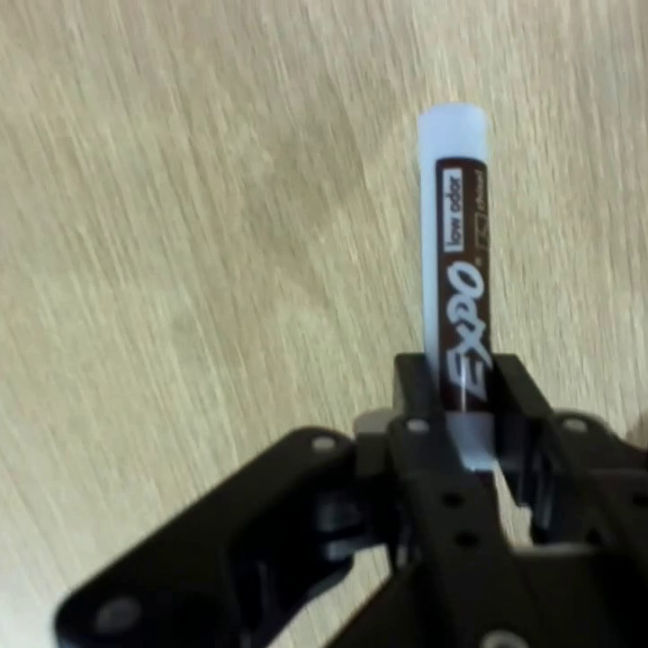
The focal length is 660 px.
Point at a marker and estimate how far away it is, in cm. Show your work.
Position in the image: (452, 124)
Edges: (423, 288), (488, 286)
Size in pixels = √((488 - 423)² + (288 - 286)²) = 65 px
True size ≈ 1.6 cm
Distance from the camera = focal length × true size / size in pixels = 660 × 1.6 / 65 = 16.2 cm
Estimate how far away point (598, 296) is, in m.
0.21
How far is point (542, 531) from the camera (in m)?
0.13
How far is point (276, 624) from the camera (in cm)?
10.7
